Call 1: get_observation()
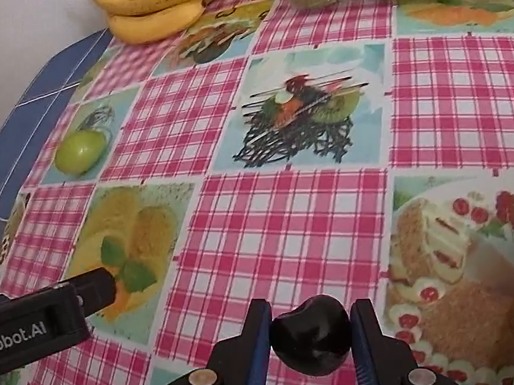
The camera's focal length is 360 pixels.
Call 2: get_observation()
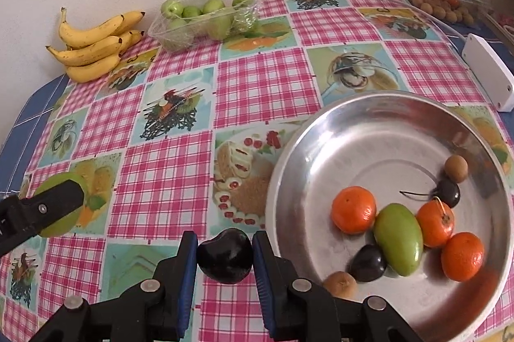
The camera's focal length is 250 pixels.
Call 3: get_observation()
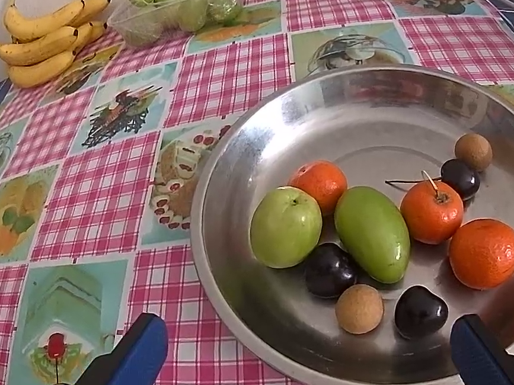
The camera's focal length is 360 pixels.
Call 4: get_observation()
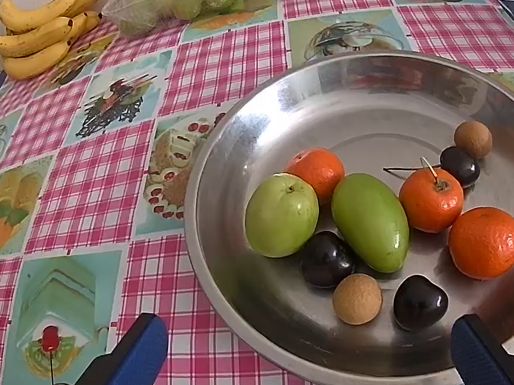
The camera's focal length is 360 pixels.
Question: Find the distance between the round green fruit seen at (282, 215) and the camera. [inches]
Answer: about 6.7 inches

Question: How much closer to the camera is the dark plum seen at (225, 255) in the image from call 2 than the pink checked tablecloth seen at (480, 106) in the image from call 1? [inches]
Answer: 3.6 inches

